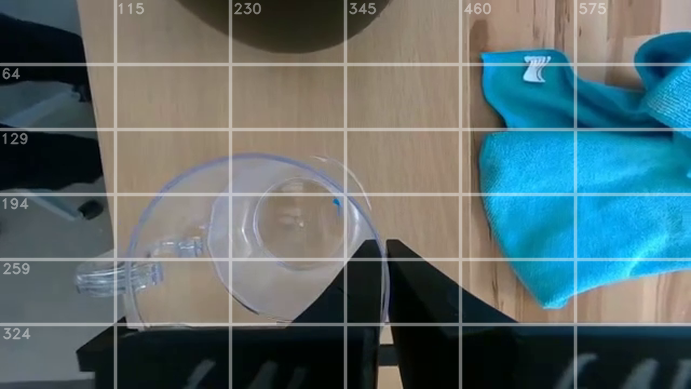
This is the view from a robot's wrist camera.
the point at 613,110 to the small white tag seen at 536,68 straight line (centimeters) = 7
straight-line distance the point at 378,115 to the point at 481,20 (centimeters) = 20
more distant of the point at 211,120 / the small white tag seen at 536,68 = small white tag seen at 536,68
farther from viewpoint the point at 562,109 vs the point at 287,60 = point at 562,109
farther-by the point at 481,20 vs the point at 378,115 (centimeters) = 13
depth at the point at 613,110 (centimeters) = 29
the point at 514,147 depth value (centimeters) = 29
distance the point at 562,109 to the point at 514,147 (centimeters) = 6
